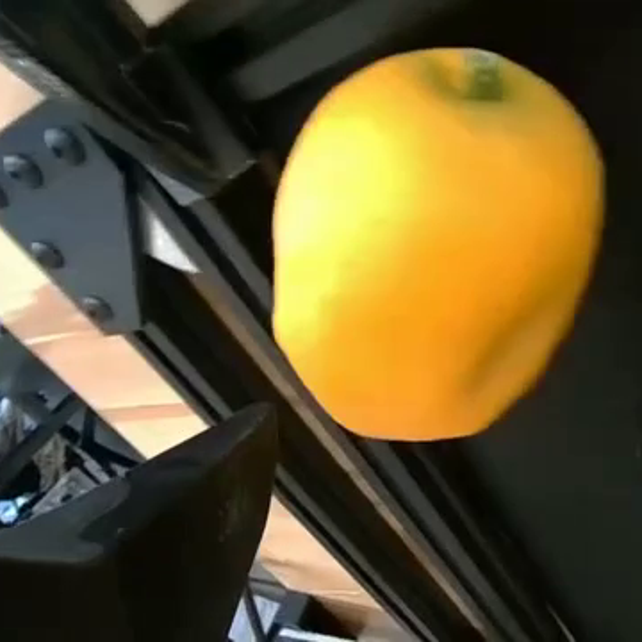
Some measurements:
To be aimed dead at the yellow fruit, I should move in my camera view up.
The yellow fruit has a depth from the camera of seven centimetres.
